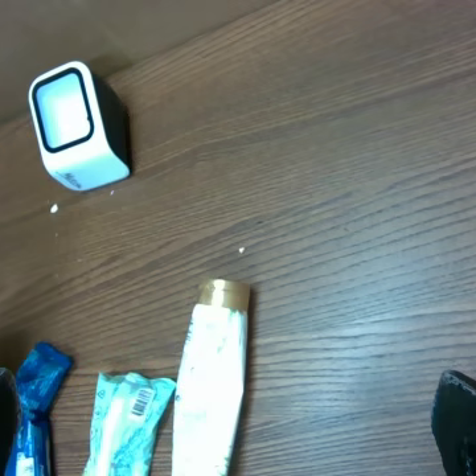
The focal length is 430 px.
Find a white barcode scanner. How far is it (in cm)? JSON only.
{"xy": [78, 113], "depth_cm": 47.5}
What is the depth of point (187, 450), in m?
0.368
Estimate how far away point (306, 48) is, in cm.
46.8
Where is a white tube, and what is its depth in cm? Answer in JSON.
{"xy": [210, 376], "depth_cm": 37.4}
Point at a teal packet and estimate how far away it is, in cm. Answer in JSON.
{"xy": [131, 396], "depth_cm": 40.7}
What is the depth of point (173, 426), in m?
0.415
